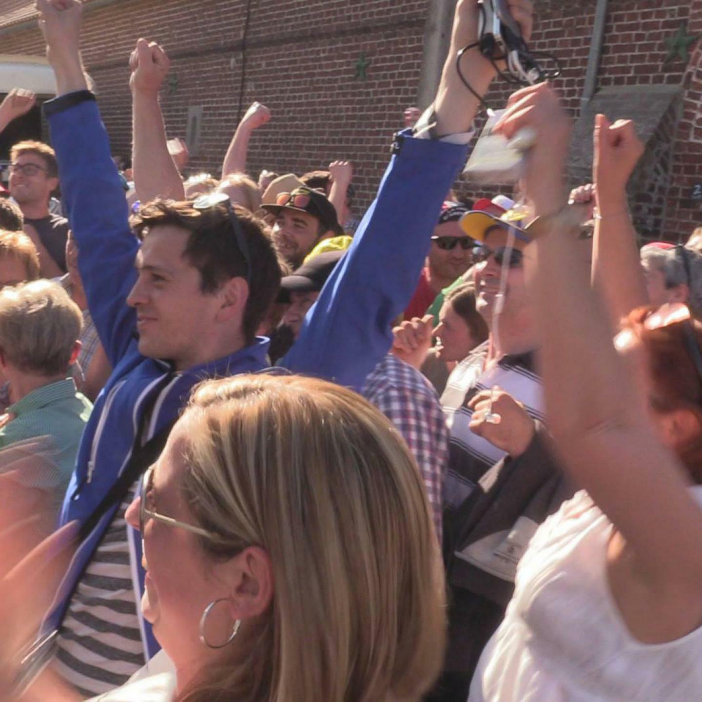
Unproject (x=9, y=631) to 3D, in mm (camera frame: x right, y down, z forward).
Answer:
(-467, 384, 1275)

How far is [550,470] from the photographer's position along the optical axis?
2088mm

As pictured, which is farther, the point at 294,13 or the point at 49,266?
the point at 294,13

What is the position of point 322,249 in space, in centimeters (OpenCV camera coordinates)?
(-11, -40, 366)

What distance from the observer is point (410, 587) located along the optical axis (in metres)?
1.21

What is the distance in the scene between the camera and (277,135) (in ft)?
35.2

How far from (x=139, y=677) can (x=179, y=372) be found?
0.68 metres

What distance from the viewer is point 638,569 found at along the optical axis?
1310mm

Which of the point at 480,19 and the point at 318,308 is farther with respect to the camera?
the point at 318,308

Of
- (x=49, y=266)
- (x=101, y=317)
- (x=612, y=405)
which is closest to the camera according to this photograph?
(x=612, y=405)

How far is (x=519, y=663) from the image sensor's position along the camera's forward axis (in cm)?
151

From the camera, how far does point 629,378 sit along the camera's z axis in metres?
1.20

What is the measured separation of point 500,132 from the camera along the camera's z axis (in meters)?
1.27

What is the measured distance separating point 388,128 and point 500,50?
7.34 metres

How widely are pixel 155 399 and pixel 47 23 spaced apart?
1133 millimetres

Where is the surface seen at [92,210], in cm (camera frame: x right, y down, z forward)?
(-62, -34, 225)

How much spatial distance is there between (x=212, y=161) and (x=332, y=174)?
6884 millimetres

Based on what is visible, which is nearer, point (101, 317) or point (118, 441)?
point (118, 441)

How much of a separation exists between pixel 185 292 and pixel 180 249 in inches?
3.8

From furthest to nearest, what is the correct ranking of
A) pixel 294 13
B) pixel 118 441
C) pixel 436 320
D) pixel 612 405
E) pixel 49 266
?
1. pixel 294 13
2. pixel 49 266
3. pixel 436 320
4. pixel 118 441
5. pixel 612 405

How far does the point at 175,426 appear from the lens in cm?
131

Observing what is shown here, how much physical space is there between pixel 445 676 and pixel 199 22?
39.1ft

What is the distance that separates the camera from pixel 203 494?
118 centimetres
